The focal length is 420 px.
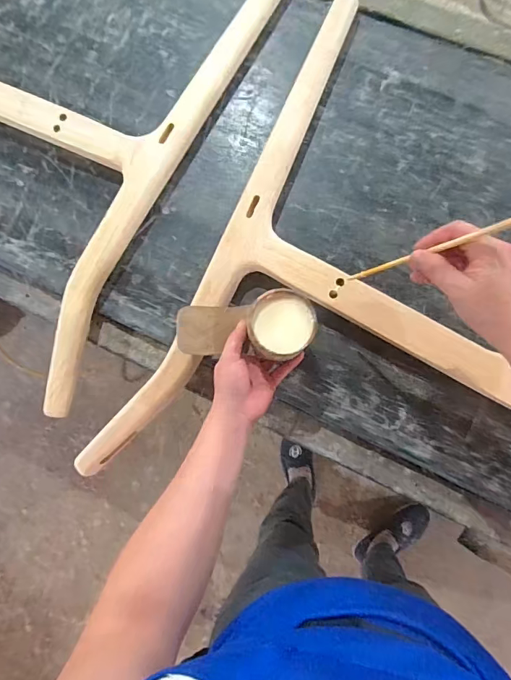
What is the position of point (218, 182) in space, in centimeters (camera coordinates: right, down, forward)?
(-5.3, -23.7, 62.8)

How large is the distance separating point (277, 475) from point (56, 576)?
71.8 cm

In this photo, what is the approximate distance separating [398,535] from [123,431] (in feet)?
3.030

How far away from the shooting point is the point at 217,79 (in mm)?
628

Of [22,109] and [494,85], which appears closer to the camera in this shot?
[494,85]

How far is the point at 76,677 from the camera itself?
300 mm

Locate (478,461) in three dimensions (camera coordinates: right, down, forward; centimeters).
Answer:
(29.9, 16.2, 53.7)

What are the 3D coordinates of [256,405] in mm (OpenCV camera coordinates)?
(3, 77, 489)

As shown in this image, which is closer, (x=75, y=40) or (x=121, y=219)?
(x=121, y=219)

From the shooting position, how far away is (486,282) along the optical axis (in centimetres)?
33.8

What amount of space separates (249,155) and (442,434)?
489mm

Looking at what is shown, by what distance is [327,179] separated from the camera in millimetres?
599

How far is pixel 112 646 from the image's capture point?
31.8 cm

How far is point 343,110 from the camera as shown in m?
0.606

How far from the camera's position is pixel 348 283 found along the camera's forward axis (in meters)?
0.544

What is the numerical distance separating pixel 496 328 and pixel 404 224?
284 mm

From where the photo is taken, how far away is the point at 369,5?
0.629 meters

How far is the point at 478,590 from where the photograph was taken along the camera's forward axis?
110.5 centimetres

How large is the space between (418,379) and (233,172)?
1.329 ft

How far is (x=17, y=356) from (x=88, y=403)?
0.284 metres

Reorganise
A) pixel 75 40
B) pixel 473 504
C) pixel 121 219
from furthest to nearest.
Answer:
pixel 75 40 > pixel 121 219 > pixel 473 504

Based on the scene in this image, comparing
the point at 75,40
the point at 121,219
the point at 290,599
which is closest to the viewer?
the point at 290,599
